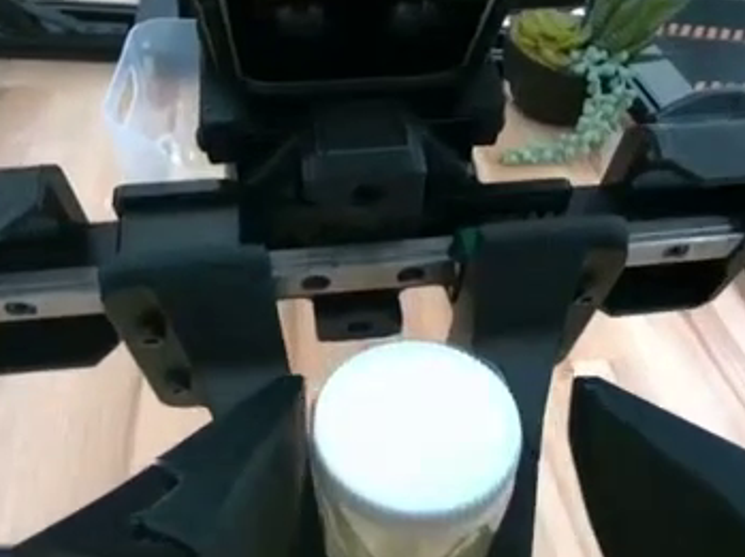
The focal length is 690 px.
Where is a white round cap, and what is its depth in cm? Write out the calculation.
Position in the image: (417, 436)
Edge pixels: (312, 431), (519, 431)
Apparent size = 519 - 312 = 207 px
True size ≈ 2.7 cm
Distance from the camera = focal length * true size / apparent size = 690 * 2.7 / 207 = 9.0 cm
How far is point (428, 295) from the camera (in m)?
0.422
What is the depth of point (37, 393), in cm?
33.7
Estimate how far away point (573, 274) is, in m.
0.134
